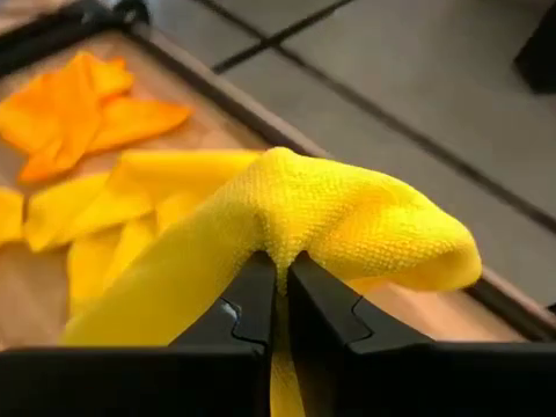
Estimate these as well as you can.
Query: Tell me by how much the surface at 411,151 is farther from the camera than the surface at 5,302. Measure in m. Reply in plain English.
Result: The surface at 411,151 sits 1.35 meters further back.
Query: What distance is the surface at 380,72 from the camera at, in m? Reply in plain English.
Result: It's roughly 1.96 meters from the lens.
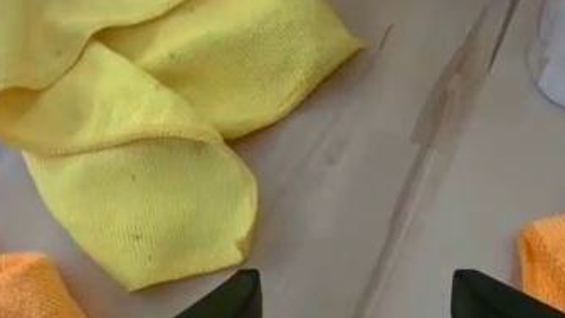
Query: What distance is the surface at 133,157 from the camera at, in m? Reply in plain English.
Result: It's roughly 0.26 meters from the lens.
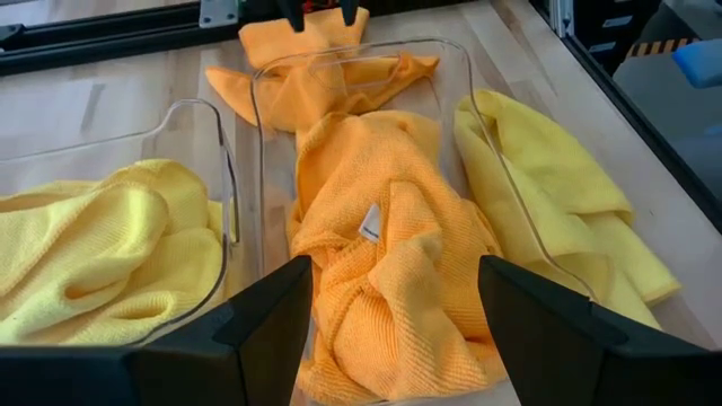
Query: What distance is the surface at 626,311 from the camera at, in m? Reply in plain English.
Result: It's roughly 0.26 meters from the lens.
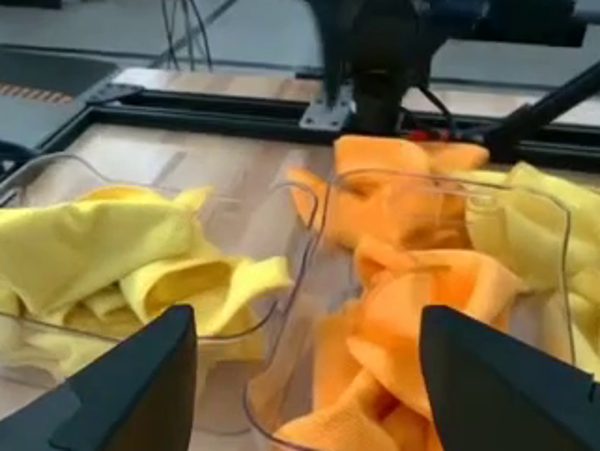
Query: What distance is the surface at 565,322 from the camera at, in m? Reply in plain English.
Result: It's roughly 0.44 meters from the lens.
